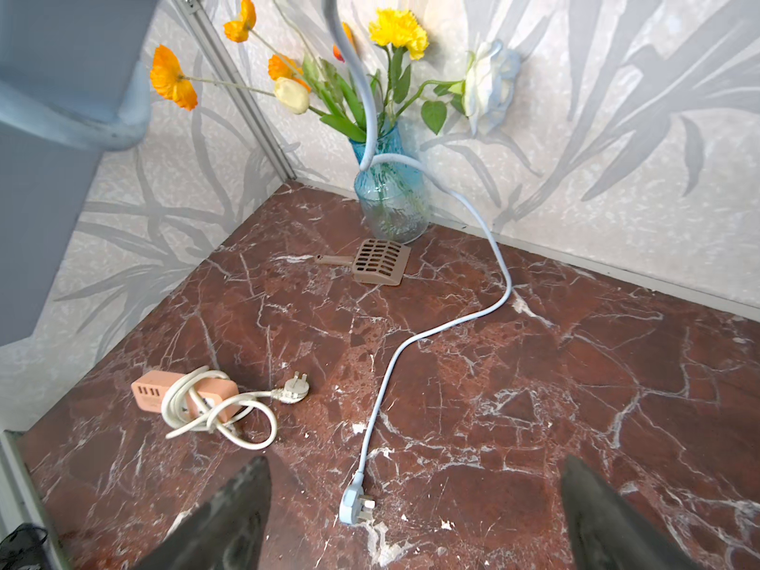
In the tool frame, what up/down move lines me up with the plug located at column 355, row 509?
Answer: 30.1 cm down.
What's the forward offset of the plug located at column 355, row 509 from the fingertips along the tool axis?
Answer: 16.6 cm.
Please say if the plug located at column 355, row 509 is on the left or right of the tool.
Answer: Left.
